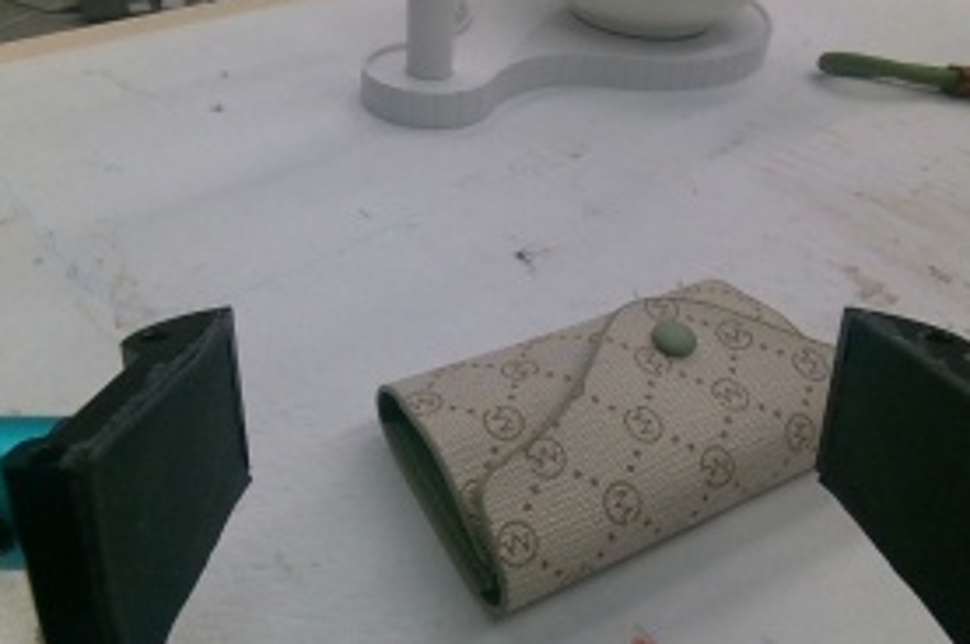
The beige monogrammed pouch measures 5.4 cm across.
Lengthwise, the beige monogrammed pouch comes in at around 10.0 cm.
